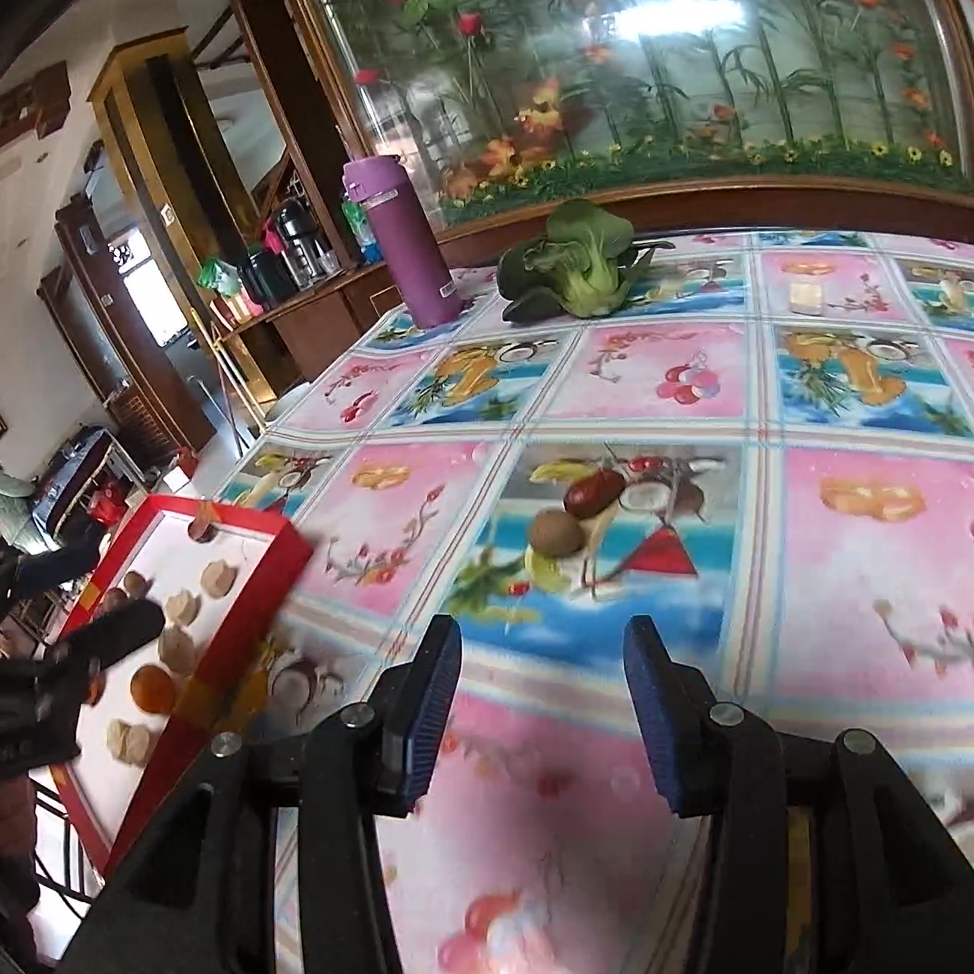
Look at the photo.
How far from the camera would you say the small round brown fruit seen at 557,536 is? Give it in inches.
The depth is 7.8 in.
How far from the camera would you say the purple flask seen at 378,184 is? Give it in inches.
The depth is 14.8 in.
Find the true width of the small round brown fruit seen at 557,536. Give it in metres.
About 0.025 m across.
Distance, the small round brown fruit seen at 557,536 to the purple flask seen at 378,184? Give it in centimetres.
Estimated: 43.1 cm.
